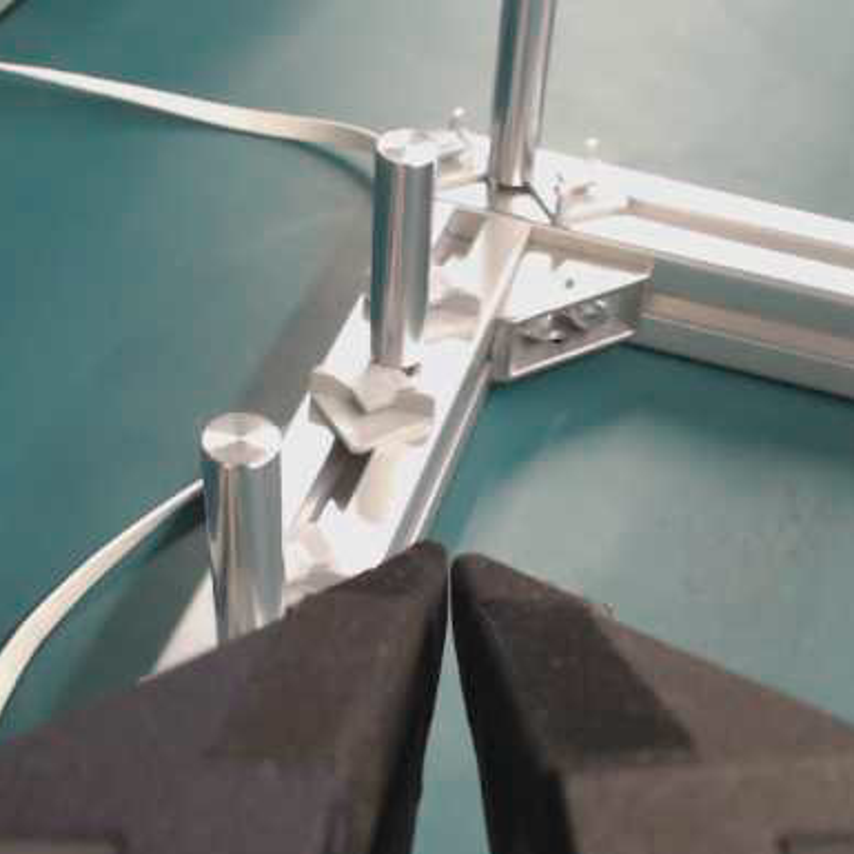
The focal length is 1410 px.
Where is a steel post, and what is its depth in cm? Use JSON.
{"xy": [245, 522], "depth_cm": 21.3}
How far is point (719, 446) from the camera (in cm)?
32.8
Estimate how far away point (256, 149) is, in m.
0.392
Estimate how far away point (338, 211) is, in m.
0.376
